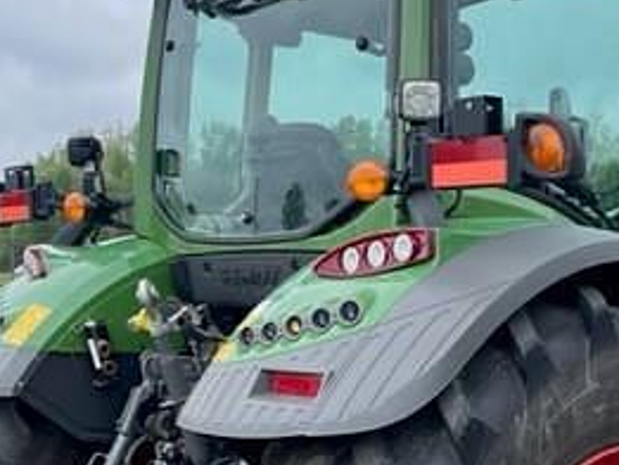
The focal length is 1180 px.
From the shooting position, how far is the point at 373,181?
2.50 metres

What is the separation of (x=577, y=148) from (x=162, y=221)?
5.09 ft

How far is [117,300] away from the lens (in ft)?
10.9

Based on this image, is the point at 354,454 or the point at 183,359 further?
the point at 183,359

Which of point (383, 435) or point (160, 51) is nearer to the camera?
point (383, 435)

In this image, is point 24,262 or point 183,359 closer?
point 183,359

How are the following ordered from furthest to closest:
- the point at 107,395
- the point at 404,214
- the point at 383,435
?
the point at 107,395
the point at 404,214
the point at 383,435

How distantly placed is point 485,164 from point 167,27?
1.61 m

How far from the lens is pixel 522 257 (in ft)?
7.77

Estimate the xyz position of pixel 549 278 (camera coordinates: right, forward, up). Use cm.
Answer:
(48, 233, -9)

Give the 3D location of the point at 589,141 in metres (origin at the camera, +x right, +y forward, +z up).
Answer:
(0.76, 3.21, 0.25)

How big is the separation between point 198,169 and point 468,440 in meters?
1.64

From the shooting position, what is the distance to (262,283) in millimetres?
3180

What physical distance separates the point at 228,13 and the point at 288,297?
4.25 feet

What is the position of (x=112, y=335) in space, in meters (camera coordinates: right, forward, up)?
(-0.53, 3.30, -0.29)

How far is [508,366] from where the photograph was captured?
2.27 metres

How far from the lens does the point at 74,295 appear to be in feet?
10.8

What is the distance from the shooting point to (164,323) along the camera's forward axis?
2.95 m

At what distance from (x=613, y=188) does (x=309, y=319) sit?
1288 mm

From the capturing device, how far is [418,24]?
9.26 feet

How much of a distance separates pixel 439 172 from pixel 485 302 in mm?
335

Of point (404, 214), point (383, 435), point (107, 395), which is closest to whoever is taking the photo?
point (383, 435)

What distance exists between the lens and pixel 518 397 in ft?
7.34
